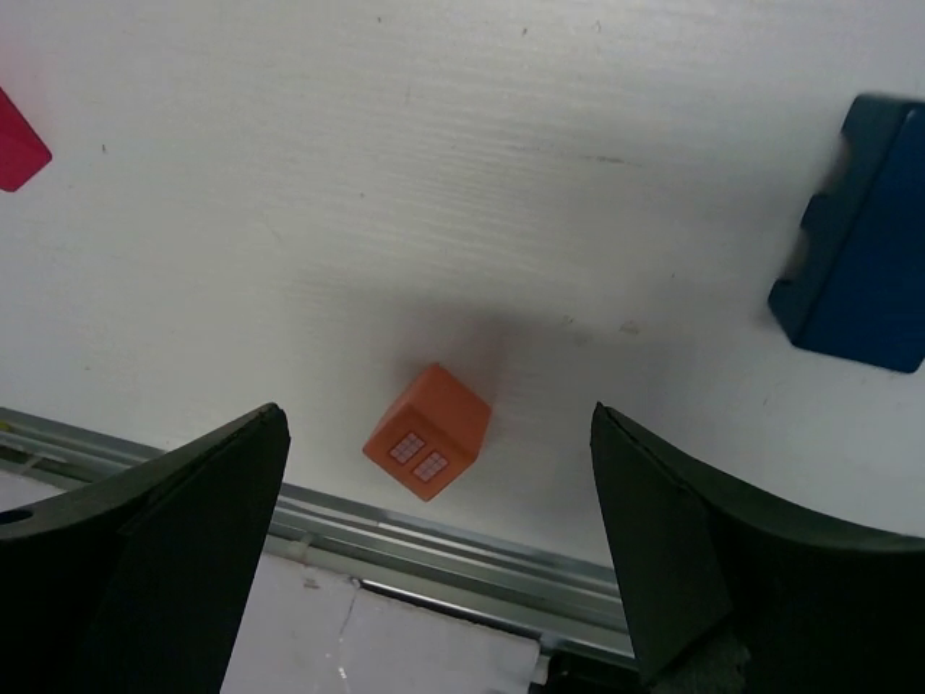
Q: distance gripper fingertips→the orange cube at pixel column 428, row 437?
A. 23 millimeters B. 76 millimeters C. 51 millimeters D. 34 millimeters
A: D. 34 millimeters
